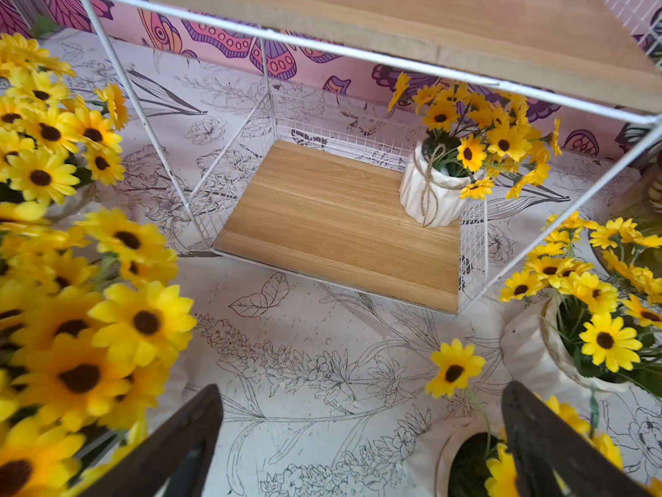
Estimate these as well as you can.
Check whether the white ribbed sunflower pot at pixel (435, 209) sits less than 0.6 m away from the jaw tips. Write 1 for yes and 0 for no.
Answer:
1
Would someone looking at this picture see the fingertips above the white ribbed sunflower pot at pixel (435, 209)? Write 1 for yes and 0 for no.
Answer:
0
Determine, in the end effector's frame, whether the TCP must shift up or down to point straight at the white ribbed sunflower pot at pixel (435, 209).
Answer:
down
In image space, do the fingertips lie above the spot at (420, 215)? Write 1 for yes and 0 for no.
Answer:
0
